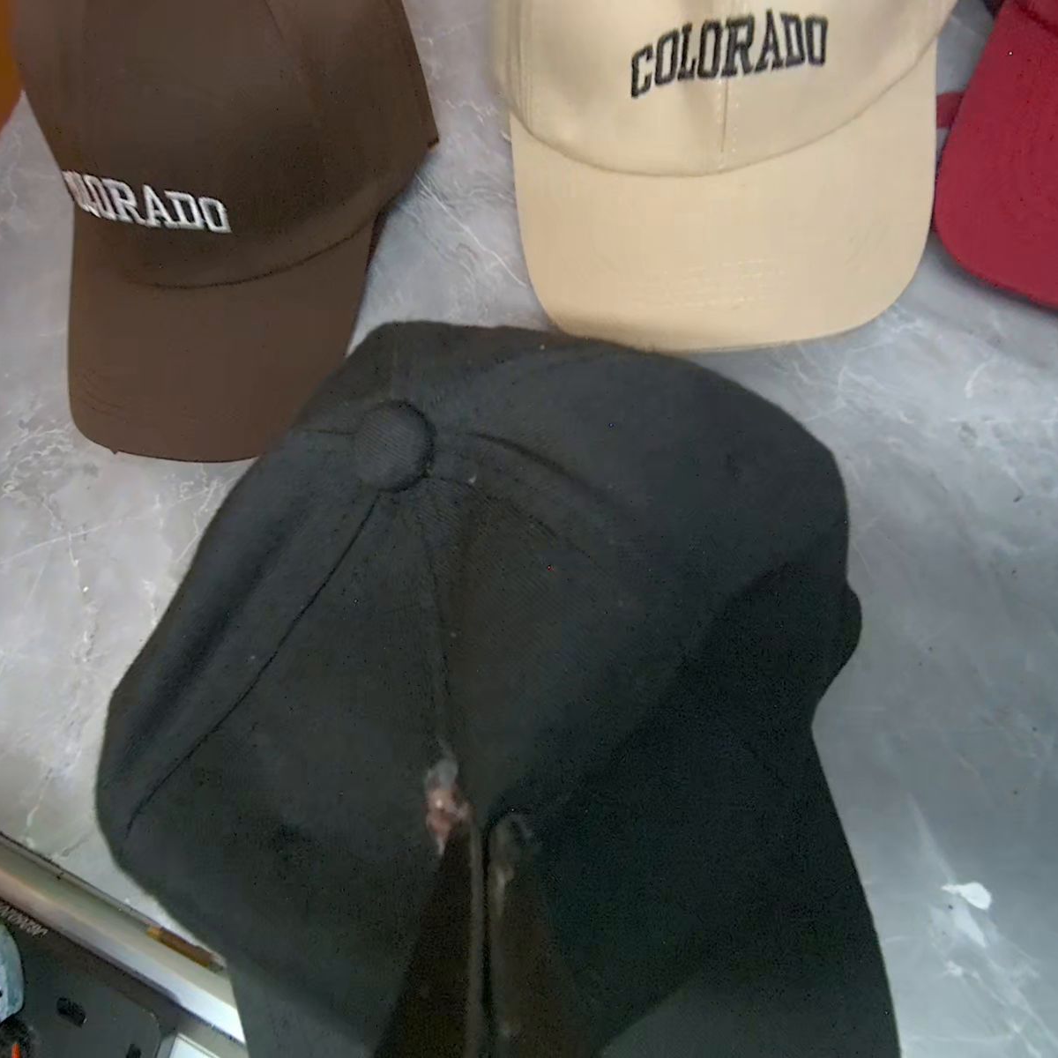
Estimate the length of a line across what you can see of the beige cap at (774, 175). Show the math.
True span ≈ 18.2 cm
Edges: (516, 175), (933, 175)
Span in the image = 933 - 516 = 417 px
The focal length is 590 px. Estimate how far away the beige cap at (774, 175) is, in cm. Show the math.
Distance = focal length × true span / span in the image = 590 × 18.2 / 417 = 25.8 cm
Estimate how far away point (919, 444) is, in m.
0.239
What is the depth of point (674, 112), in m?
0.240
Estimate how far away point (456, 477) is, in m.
0.109
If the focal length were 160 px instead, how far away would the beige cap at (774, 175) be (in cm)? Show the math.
Distance = focal length × true span / span in the image = 160 × 18.2 / 417 = 7.0 cm
